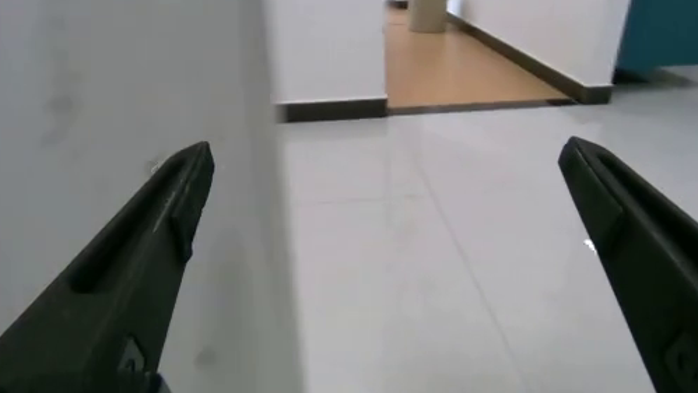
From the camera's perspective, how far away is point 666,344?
0.285 ft

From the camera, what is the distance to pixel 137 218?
10.1cm

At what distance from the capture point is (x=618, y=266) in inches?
4.01

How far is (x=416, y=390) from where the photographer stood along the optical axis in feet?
2.626

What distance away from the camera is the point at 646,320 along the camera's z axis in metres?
0.093

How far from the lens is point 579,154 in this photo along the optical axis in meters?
0.118

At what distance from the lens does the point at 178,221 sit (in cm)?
10.5

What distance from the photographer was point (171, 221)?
0.103m

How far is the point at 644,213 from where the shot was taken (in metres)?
0.097
